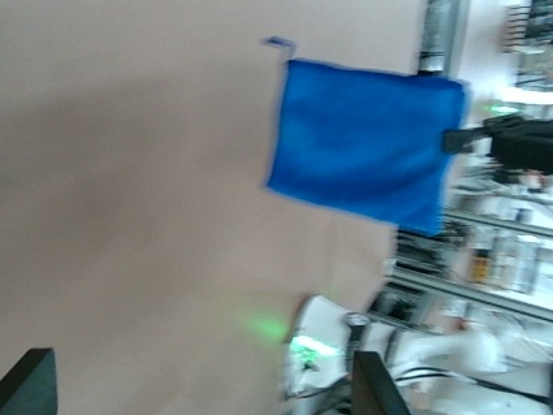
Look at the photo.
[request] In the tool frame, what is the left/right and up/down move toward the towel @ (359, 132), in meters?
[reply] right by 0.131 m / up by 0.090 m
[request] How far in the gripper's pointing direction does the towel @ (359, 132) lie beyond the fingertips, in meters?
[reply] 0.339 m
